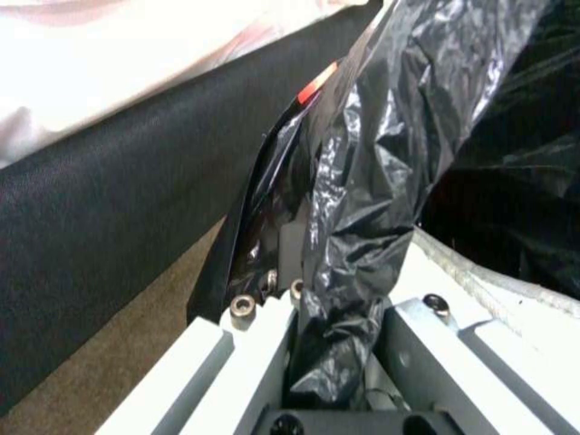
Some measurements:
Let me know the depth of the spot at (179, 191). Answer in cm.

28.4

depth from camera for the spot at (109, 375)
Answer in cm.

41.2

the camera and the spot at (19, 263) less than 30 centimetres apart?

yes

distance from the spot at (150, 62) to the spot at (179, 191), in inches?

4.2

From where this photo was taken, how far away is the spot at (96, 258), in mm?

240

